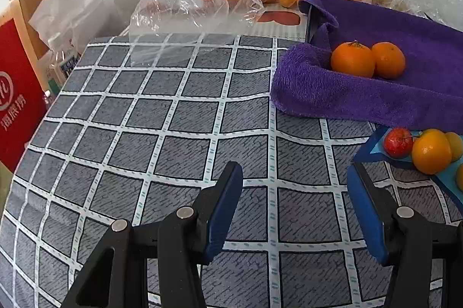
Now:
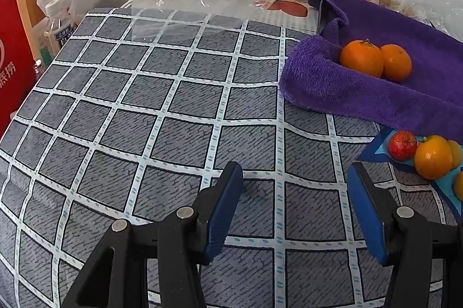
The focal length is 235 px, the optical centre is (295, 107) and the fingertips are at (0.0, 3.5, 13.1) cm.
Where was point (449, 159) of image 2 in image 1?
[447, 152]
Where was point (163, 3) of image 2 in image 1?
[158, 28]
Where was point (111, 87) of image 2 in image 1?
[115, 112]
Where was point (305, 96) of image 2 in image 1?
[297, 104]
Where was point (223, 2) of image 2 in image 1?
[215, 20]
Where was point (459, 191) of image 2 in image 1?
[462, 183]
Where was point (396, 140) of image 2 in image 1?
[391, 138]
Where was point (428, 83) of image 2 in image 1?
[424, 76]
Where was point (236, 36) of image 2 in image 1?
[229, 52]
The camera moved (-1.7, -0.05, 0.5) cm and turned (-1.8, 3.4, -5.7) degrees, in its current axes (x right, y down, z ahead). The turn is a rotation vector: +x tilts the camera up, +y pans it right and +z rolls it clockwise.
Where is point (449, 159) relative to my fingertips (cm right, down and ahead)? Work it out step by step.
Match in image 1: (447, 152)
Lens distortion: too large to triangulate
Depth by eye: about 14.7 cm
Right of the camera: about 11.6 cm
Down from the camera: about 4.0 cm
From the fingertips = (right, down, depth) - fingertips = (11.6, 4.0, 14.7) - (0.0, 3.5, 13.1) = (11.6, 0.5, 1.6) cm
Between the fingers? no
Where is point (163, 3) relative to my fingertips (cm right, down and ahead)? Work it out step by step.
Match in image 1: (158, 28)
Lens distortion: too large to triangulate
Depth by eye: about 22.2 cm
Right of the camera: about -15.3 cm
Down from the camera: about -12.1 cm
From the fingertips = (right, down, depth) - fingertips = (-15.3, -12.1, 22.2) - (0.0, 3.5, 13.1) = (-15.3, -15.6, 9.1) cm
Between the fingers? no
